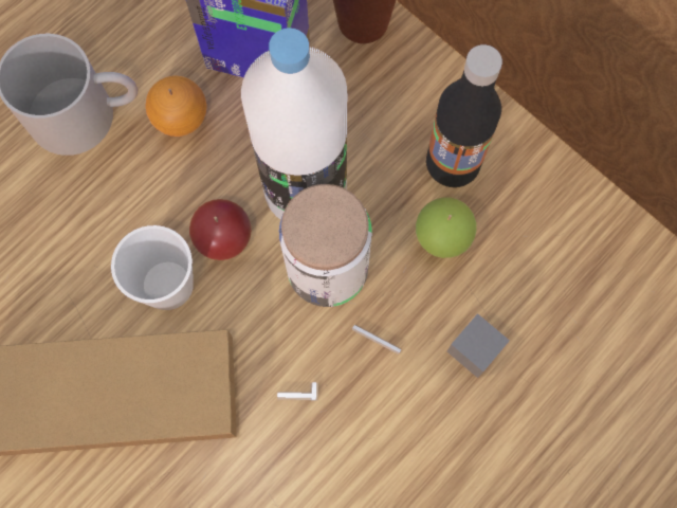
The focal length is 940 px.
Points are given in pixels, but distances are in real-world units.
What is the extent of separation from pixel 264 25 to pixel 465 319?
1.168ft

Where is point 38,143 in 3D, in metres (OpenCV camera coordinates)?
(-0.319, -0.118, 1.010)

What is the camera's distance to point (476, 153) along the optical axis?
3.006ft

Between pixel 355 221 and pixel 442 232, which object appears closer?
pixel 355 221

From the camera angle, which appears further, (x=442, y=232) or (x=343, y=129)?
(x=442, y=232)

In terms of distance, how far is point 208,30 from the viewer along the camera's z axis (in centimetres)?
95.3

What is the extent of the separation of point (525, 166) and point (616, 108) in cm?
41.9

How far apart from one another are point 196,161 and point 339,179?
18.8 centimetres

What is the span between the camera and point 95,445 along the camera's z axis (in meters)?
0.897

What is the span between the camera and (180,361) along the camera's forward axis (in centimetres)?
91.0

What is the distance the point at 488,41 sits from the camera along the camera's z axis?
1.492 meters

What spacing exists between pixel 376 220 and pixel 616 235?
25.6 cm

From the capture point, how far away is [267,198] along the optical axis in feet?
3.186

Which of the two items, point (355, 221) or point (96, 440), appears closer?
point (355, 221)

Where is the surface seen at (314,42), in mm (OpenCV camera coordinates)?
(-27, -236, 1051)

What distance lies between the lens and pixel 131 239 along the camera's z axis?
2.982 feet

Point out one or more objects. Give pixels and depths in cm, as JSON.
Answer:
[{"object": "hex key", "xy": [300, 395], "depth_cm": 93.7}, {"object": "bottle", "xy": [295, 118], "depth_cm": 75.1}, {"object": "jar", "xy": [326, 245], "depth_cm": 82.8}]

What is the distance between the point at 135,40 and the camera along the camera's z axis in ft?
3.453
